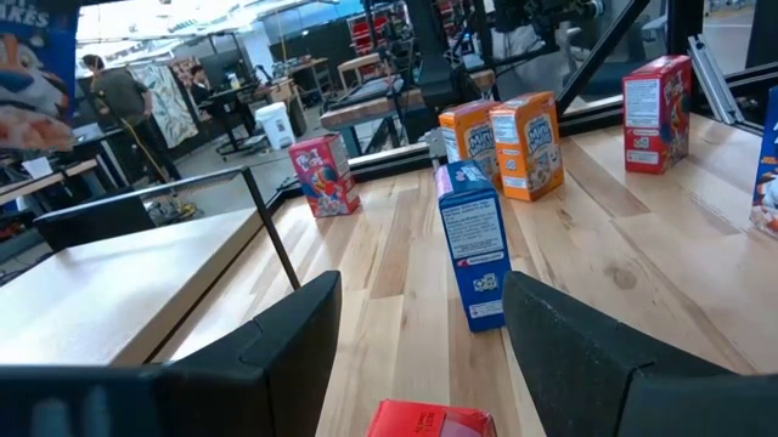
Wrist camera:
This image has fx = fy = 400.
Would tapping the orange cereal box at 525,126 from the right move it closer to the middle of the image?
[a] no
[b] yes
b
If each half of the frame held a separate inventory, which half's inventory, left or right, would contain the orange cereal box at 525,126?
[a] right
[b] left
a
